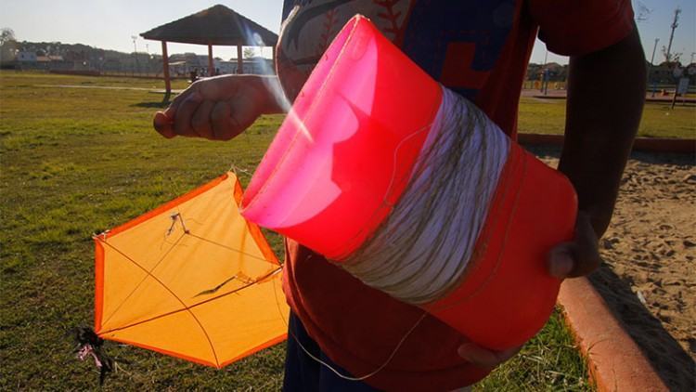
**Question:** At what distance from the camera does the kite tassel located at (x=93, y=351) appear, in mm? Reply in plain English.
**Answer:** Relative to the camera, the kite tassel located at (x=93, y=351) sits at a depth of 1144 mm.

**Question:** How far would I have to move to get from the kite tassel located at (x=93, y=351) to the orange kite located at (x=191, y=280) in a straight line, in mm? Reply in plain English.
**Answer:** The kite tassel located at (x=93, y=351) and the orange kite located at (x=191, y=280) are 301 mm apart.

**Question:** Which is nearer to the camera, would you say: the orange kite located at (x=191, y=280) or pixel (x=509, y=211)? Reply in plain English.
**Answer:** Checking the orange kite located at (x=191, y=280) against pixel (x=509, y=211), the one with less depth is pixel (x=509, y=211).

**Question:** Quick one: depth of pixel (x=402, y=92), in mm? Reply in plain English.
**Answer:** Looking through the camera, pixel (x=402, y=92) is about 356 mm away.

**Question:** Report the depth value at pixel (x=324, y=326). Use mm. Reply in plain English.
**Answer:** The distance from the camera to pixel (x=324, y=326) is 557 mm.

